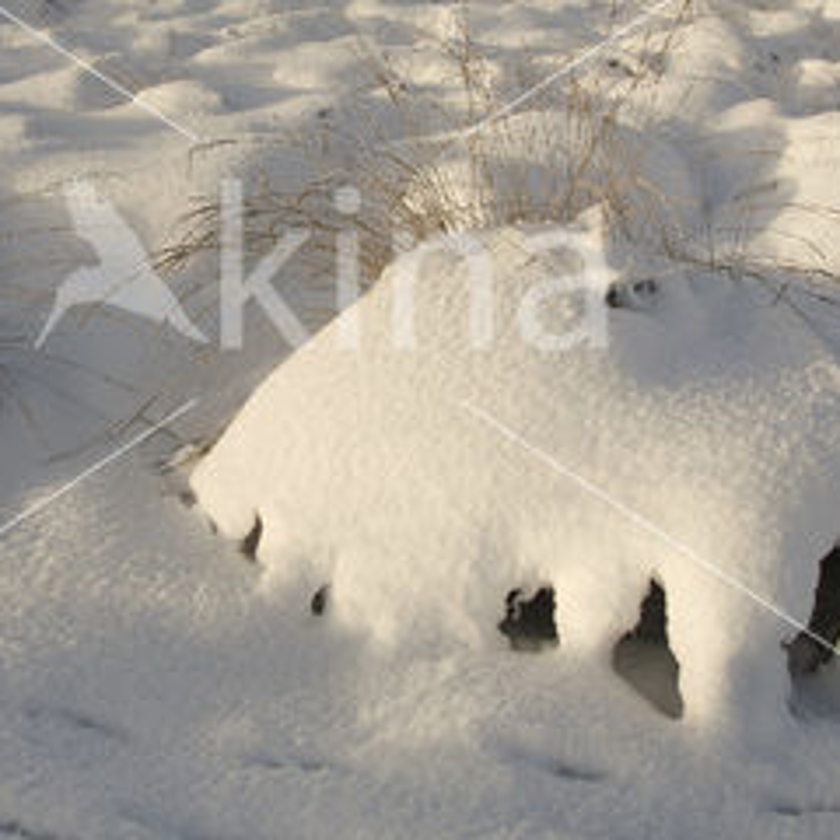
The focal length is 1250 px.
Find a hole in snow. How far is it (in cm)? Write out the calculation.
Position in the image: (652, 656)
Edge pixels: (649, 582), (659, 712)
Span in the image = sqrt((659 - 649)^2 + (712 - 582)^2) = 130 px
True span: about 11.3 cm
Distance from the camera = focal length * true span / span in the image = 1250 * 11.3 / 130 = 108.7 cm
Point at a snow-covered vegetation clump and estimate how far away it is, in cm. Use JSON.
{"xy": [666, 446], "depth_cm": 110.4}
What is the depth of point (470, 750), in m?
0.992
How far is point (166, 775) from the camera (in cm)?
99.0
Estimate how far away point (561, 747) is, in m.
0.992
